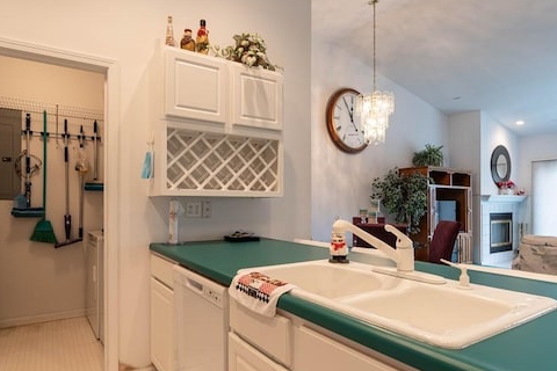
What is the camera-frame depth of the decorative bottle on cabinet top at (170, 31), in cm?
206.6
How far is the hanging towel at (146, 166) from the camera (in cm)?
202.5
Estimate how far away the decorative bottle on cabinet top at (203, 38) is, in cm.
210.0
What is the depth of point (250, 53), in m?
2.158
